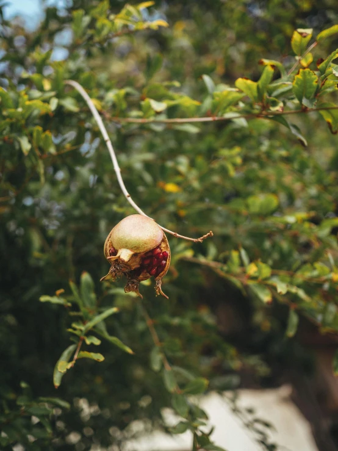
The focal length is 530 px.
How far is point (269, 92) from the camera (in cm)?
59.8
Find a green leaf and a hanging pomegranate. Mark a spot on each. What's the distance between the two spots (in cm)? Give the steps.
Green leaf: at (62, 359), depth ≈ 58.4 cm
Hanging pomegranate: at (137, 252), depth ≈ 46.3 cm
Gap in the image plane ≈ 15.3 cm
Depth gap = 58.4 - 46.3 = 12.1 cm
Distance = sqrt(gap in the image plane^2 + depth gap^2) = sqrt(15.3^2 + 12.1^2) = 19.5 cm
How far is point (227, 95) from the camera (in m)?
0.625
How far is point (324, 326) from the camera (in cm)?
72.7
